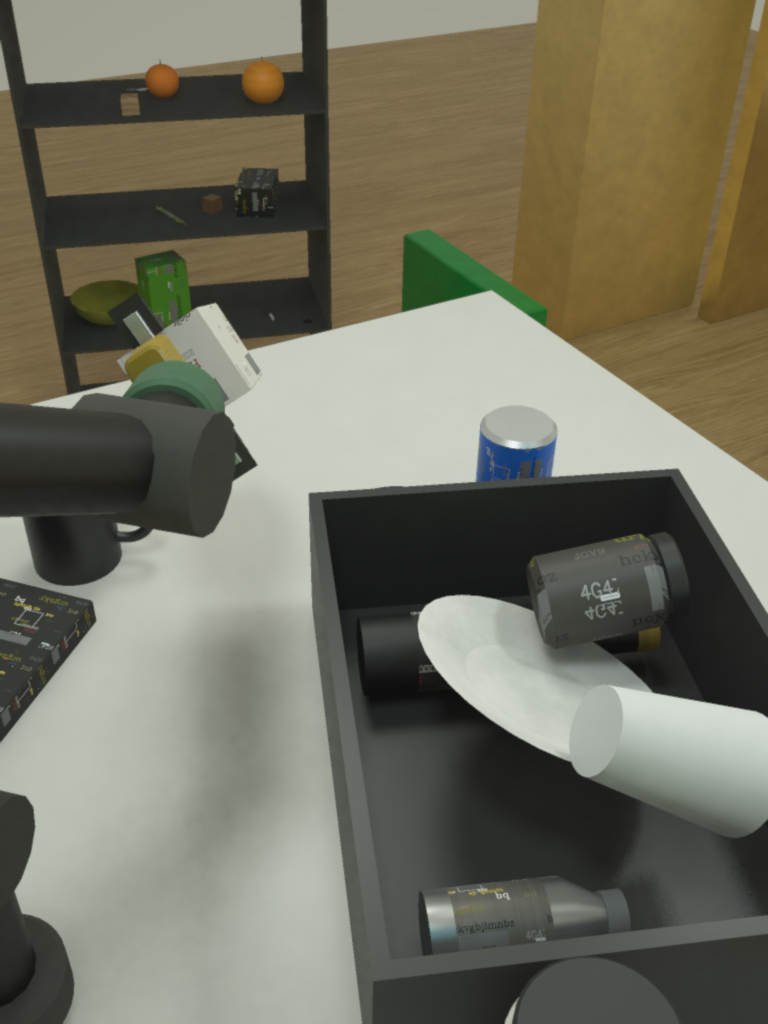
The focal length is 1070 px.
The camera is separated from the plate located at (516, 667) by 74.3 cm.
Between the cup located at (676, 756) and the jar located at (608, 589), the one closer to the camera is the cup.
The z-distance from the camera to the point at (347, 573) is 87.1 cm.
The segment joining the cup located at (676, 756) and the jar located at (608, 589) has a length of 16.6 cm.
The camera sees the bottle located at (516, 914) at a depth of 61.6 cm.
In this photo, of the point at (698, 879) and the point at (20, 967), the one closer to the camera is the point at (20, 967).
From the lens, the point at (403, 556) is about 86.8 cm away.
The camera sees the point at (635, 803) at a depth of 74.3 cm.
